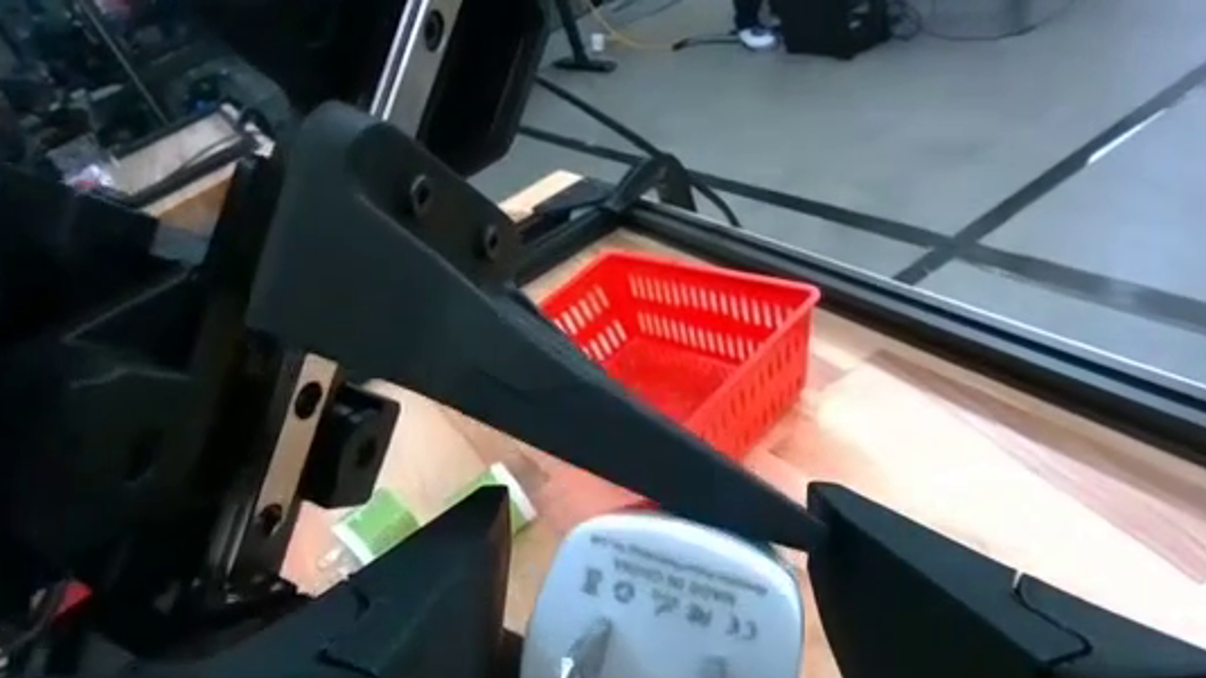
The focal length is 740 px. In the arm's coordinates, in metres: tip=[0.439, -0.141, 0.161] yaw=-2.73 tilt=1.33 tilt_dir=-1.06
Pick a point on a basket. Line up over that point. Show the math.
Basket: pixel (693, 329)
Going straight down, the gripper lands at: (673, 524)
Error right in the picture ≈ -0.013 m (as if seen from straight overhead; perspective puts the point's pixel right of the landing spot)
Error up in the picture ≈ 0.288 m
Picture right, in the arm's axes = (cos(yaw), sin(yaw)) = (cos(-2.73), sin(-2.73)) = (-0.916, -0.400)
Picture up, in the arm's axes = (-sin(yaw), cos(yaw)) = (0.400, -0.916)
Move = error right × picture right + error up × picture up = -0.013 × (-0.916, -0.400) + 0.288 × (0.400, -0.916) = (0.127, -0.259) m
Goal = tip + move = (0.439, -0.141) + (0.127, -0.259) = (0.566, -0.400) m
Distance to move = √(0.127² + (-0.259)²) = 0.288 m
Lined up to begin with (within 0.02 m)? 0.288 ≥ 0.02, so no
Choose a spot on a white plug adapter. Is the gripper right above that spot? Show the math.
White plug adapter: pixel (663, 631)
Going straight down, the gripper lands at: (673, 524)
Error right in the picture ≈ 0.001 m
Error up in the picture ≈ -0.029 m
Picture right, in the arm's axes = (cos(yaw), sin(yaw)) = (cos(-2.73), sin(-2.73)) = (-0.916, -0.400)
Picture up, in the arm's axes = (-sin(yaw), cos(yaw)) = (0.400, -0.916)
Move = error right × picture right + error up × picture up = 0.001 × (-0.916, -0.400) + (-0.029) × (0.400, -0.916) = (-0.013, 0.026) m
Goal = tip + move = (0.439, -0.141) + (-0.013, 0.026) = (0.426, -0.115) m
Distance to move = √((-0.013)² + 0.026²) = 0.029 m
Lined up (within 0.02 m)? 0.029 ≥ 0.02, so no
